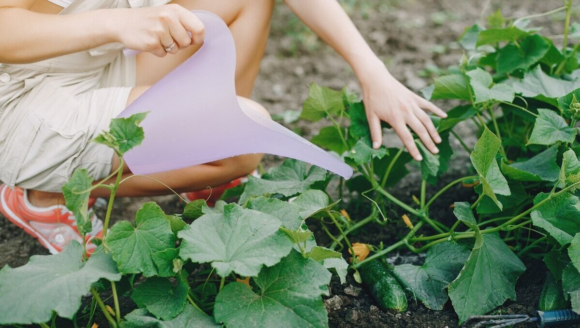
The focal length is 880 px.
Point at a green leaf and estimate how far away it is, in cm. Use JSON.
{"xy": [235, 240], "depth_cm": 121.7}
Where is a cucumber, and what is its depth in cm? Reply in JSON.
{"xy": [383, 286], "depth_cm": 136.9}
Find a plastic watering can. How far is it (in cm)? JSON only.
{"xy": [211, 115], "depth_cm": 134.7}
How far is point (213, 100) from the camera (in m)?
1.335
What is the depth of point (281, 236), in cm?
121.8
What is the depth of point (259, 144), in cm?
137.6
